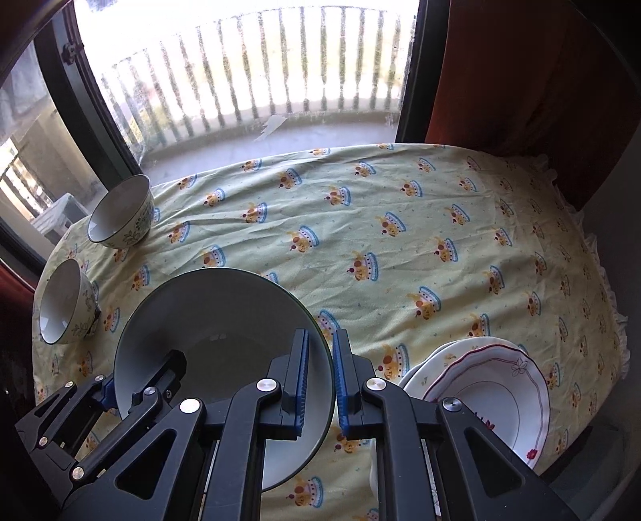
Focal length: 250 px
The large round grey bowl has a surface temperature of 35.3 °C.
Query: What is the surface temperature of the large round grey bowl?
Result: The large round grey bowl has a surface temperature of 35.3 °C.
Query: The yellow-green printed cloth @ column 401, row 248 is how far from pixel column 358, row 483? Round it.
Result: 0.27 m
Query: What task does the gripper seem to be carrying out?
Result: It seems to be handling the dishes on a table by a window.
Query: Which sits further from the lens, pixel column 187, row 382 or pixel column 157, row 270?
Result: Pixel column 157, row 270
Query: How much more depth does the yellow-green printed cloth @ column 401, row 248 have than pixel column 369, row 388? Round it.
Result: 0.22 m
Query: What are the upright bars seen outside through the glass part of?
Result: A balcony railing
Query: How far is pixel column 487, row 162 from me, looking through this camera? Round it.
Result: 0.38 m
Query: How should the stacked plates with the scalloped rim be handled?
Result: Grip gently and keep them level
